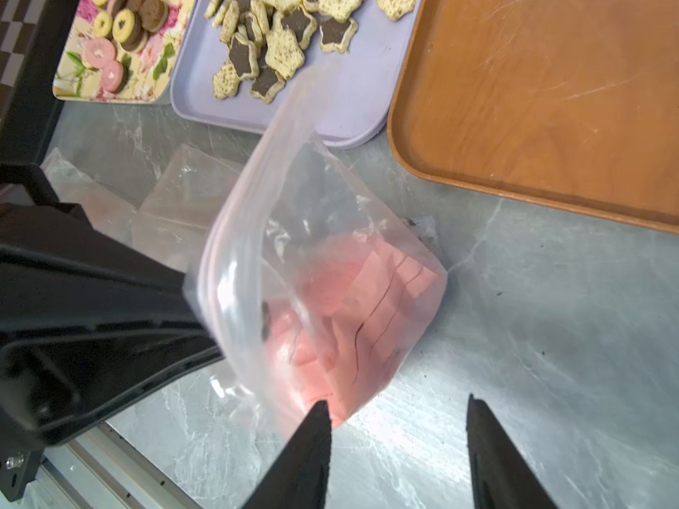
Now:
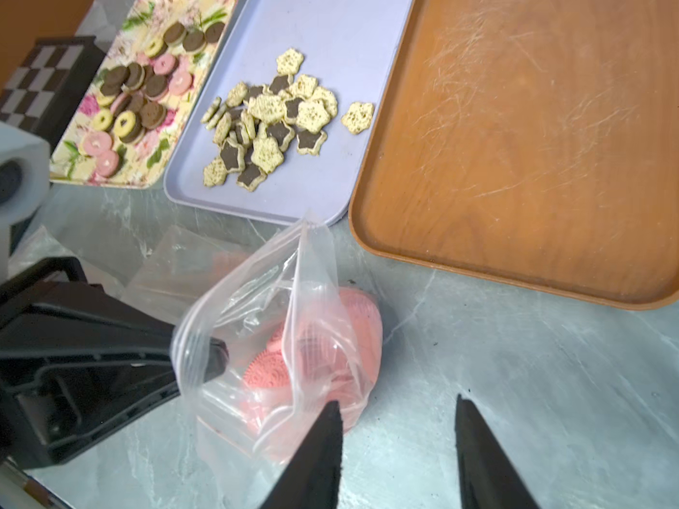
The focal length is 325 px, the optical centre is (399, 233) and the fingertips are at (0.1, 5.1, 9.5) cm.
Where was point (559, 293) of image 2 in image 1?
out of view
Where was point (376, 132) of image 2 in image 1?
[424, 15]
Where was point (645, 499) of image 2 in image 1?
out of view
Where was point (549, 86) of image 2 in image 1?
out of view
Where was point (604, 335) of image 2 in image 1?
out of view
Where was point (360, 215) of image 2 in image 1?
[401, 128]
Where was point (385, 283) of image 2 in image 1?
[434, 216]
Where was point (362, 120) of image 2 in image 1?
out of view
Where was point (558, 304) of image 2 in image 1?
out of view
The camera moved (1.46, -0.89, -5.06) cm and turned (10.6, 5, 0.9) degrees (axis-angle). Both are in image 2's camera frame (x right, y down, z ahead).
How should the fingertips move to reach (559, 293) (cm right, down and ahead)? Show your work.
In image 1: out of view, so can't triangulate
Depth ≈ 19.1 cm
Right of the camera ≈ 9.5 cm
Down from the camera ≈ 3.3 cm
Offset = (right, down, depth) - fingertips = (9.5, 3.3, 19.1) - (0.1, 5.1, 9.5) = (9.4, -1.8, 9.6) cm
If I closed now, would that point be between the fingertips? no
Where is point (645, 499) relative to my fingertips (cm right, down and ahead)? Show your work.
In image 1: out of view, so can't triangulate
Depth ≈ 16.3 cm
Right of the camera ≈ 12.4 cm
Down from the camera ≈ 12.5 cm
Offset = (right, down, depth) - fingertips = (12.4, 12.5, 16.3) - (0.1, 5.1, 9.5) = (12.3, 7.4, 6.8) cm
If I closed now, would that point be between the fingertips? no
